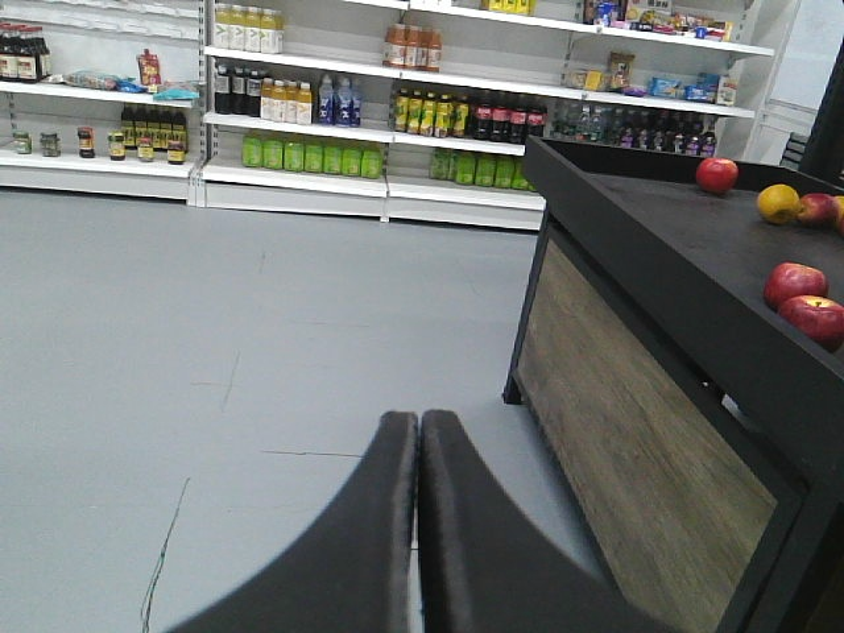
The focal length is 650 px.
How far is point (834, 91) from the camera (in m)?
1.633
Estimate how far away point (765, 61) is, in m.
3.383
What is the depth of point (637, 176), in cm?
170.5
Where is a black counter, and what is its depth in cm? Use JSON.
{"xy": [686, 252], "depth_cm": 93.7}
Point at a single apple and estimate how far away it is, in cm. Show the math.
Location: (716, 176)
Edges: (697, 169), (735, 182)
Span in the image = √((735 - 697)² + (182 - 169)²) = 40 px
Actual span ≈ 9.8 cm
Depth = focal length · actual span / span in the image = 650 · 9.8 / 40 = 159.3 cm
